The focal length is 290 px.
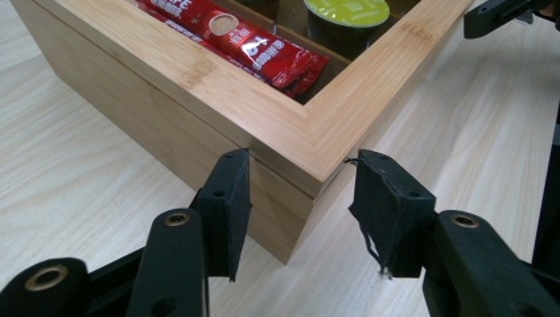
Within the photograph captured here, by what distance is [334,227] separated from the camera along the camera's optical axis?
175 mm

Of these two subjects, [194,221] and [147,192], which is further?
[147,192]

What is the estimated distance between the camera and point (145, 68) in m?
0.119

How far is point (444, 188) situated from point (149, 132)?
7.80 inches

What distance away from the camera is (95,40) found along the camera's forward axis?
0.134 metres

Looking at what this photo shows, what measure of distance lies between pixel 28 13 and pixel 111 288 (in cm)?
19.9

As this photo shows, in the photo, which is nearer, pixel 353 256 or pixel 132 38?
pixel 132 38

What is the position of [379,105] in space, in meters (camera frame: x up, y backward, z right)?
(0.022, -0.115, 0.040)

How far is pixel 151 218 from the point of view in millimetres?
166

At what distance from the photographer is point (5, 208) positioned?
161 mm

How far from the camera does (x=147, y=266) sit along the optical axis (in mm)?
54

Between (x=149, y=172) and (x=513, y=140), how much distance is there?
28.5cm

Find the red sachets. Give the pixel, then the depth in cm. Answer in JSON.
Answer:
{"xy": [254, 49], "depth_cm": 14.1}

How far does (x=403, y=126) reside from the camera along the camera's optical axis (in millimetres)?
234

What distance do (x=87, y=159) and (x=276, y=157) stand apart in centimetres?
15.0

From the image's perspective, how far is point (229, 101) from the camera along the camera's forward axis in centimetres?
10.8

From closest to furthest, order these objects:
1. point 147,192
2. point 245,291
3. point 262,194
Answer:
point 262,194 < point 245,291 < point 147,192

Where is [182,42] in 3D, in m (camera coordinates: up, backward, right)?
(0.051, -0.125, -0.043)
